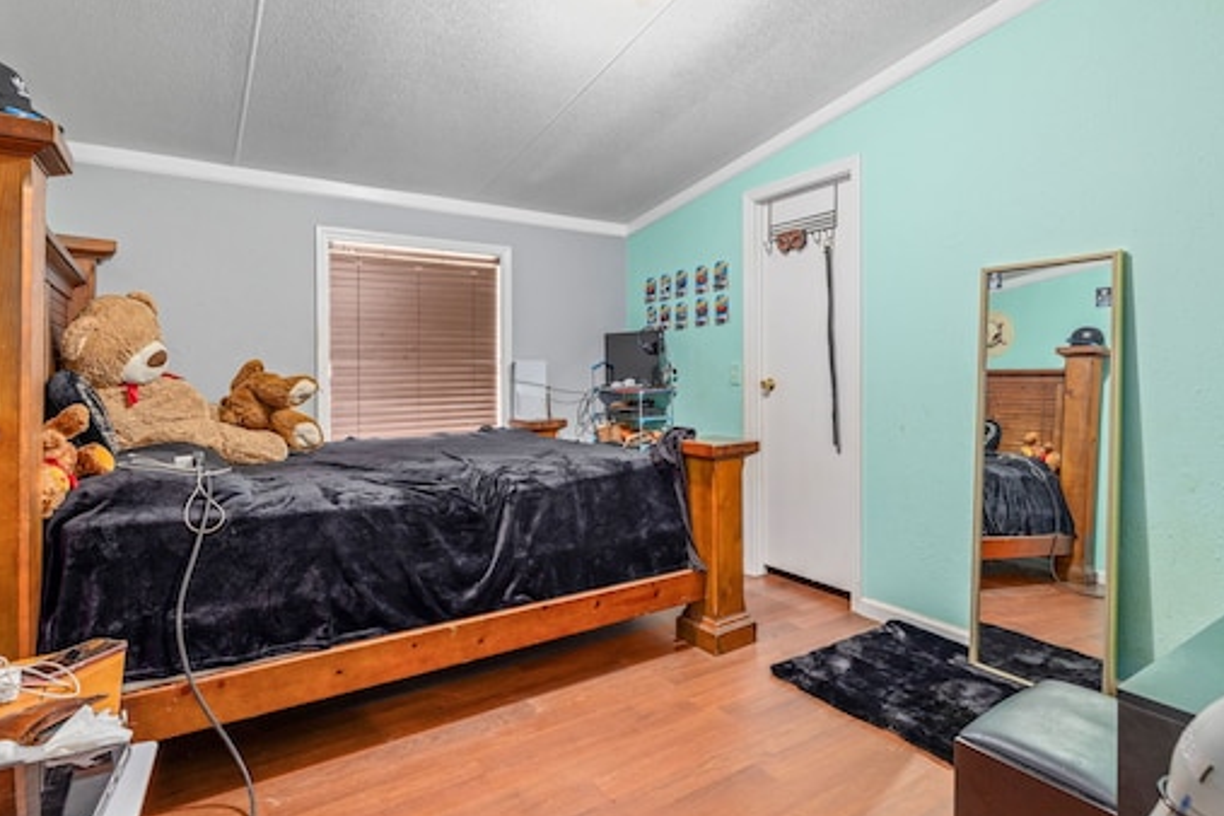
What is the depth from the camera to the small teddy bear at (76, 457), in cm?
149.2
